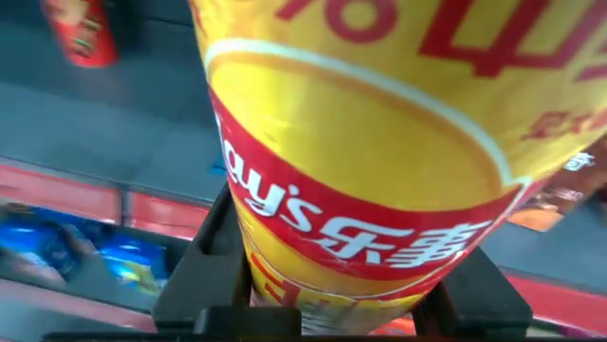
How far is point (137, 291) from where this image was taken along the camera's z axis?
612 millimetres

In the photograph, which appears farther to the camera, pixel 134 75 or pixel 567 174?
pixel 134 75

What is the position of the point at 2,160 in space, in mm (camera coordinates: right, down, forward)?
(-302, -11, 307)

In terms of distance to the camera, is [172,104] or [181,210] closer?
[181,210]

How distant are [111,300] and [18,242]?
0.613 ft

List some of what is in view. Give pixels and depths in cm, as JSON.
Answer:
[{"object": "standing can", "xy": [81, 33], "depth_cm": 41.6}]

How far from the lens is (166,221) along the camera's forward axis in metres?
0.30

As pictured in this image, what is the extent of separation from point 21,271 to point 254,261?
77.5 cm

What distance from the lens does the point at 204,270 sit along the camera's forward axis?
0.08 m

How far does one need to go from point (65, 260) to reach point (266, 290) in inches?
27.46

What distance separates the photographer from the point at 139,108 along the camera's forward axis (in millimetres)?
389

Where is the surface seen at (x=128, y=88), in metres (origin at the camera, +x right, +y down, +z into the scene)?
(-0.236, -0.110, 0.414)

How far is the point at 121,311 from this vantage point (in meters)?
0.59

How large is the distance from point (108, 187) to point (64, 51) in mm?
298

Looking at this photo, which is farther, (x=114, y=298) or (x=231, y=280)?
(x=114, y=298)

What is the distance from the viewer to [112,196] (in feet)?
0.99

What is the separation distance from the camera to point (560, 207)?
12.32 inches

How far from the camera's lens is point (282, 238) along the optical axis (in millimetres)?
62
